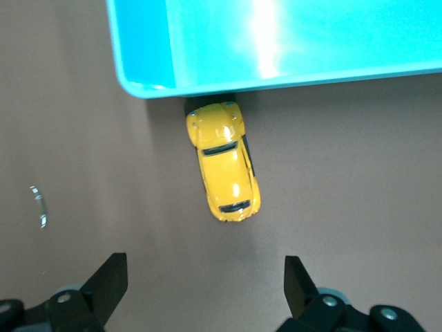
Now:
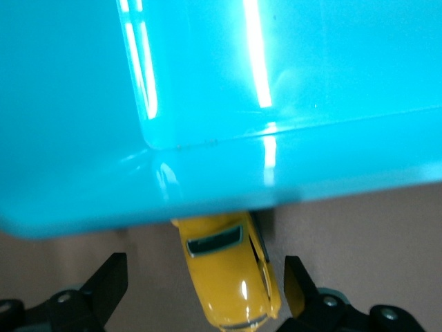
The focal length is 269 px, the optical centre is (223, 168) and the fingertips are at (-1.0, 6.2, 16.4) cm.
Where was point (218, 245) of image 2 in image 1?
[221, 150]
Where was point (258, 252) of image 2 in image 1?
[247, 162]
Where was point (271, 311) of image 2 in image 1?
[253, 202]
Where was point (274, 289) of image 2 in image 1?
[255, 186]
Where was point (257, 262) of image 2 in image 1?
[246, 167]
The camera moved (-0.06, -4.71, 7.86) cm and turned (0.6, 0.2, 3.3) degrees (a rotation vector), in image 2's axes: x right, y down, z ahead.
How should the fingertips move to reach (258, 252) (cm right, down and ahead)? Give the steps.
In image 1: (247, 162)
Lens distortion: small
With the camera's turn undone = (247, 162) rotated by (-0.6, -0.2, -3.3) degrees = (246, 163)
Shift in y = 163 - 252 = -89 px
Pixels from centre = 163 - 168 = -5 px
Depth = (focal length * move down - pixels from centre * move ahead) / shift = (269 * (-4.71) - (-5) * 7.86) / (-89) = (-1266.99 - (-39.3)) / (-89) = -1227.69 / (-89) = 13.8 cm
Right of the camera = (x - centre x) * depth / focal length = (258 - 223) * 13.8 / 269 = 1.8 cm
Down from the camera = (y - centre y) * depth / focal length = (252 - 168) * 13.8 / 269 = 4.3 cm
Offset = (right, down, depth) - fingertips = (1.8, 4.3, 13.8) - (-1.0, 6.2, 16.4) = (2.8, -1.9, -2.6) cm
Between the fingers? no
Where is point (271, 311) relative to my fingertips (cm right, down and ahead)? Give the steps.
In image 1: (253, 202)
Lens distortion: small
With the camera's turn undone = (253, 202) rotated by (-0.6, -0.2, -3.3) degrees = (254, 203)
Shift in y = 203 - 311 = -108 px
Pixels from centre = 203 - 168 = 35 px
Depth = (focal length * move down - pixels from centre * move ahead) / shift = (269 * (-4.71) - 35 * 7.86) / (-108) = (-1266.99 - 275.1) / (-108) = -1542.09 / (-108) = 14.3 cm
Right of the camera = (x - centre x) * depth / focal length = (271 - 223) * 14.3 / 269 = 2.6 cm
Down from the camera = (y - centre y) * depth / focal length = (311 - 168) * 14.3 / 269 = 7.6 cm
Offset = (right, down, depth) - fingertips = (2.6, 7.6, 14.3) - (-1.0, 6.2, 16.4) = (3.6, 1.4, -2.1) cm
Between the fingers? maybe
